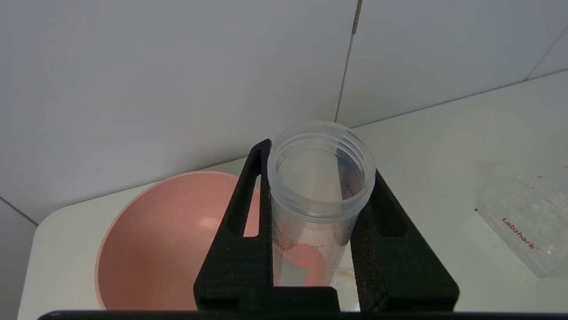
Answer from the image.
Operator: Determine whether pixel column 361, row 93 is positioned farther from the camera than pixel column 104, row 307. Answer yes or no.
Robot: yes
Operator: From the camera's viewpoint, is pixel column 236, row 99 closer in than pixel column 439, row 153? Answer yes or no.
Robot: yes
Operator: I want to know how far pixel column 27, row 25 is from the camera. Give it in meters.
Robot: Roughly 0.205 meters from the viewpoint.
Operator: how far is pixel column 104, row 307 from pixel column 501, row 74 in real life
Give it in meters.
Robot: ~0.611 meters
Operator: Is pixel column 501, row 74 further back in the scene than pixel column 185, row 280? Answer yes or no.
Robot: yes
